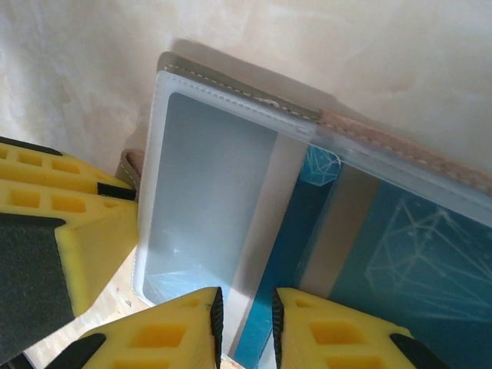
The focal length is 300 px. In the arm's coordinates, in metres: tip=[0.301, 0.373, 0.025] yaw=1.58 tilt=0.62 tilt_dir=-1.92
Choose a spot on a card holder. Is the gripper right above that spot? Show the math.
Card holder: pixel (269, 192)
Where the gripper would land: (255, 294)
Error right in the picture ~ 0.004 m
Error up in the picture ~ 0.035 m
Picture right, in the arm's axes = (cos(yaw), sin(yaw)) = (cos(1.58), sin(1.58)) = (-0.009, 1.000)
Picture up, in the arm's axes = (-sin(yaw), cos(yaw)) = (-1.000, -0.009)
Move = error right * picture right + error up * picture up = 0.004 * (-0.009, 1.000) + 0.035 * (-1.000, -0.009) = (-0.035, 0.004) m
New position = tip + move = (0.301, 0.373) + (-0.035, 0.004) = (0.266, 0.377) m
Length of the move = sqrt((-0.035)**2 + 0.004**2) = 0.035 m
Lined up (within 0.02 m)? 0.035 >= 0.02, so no
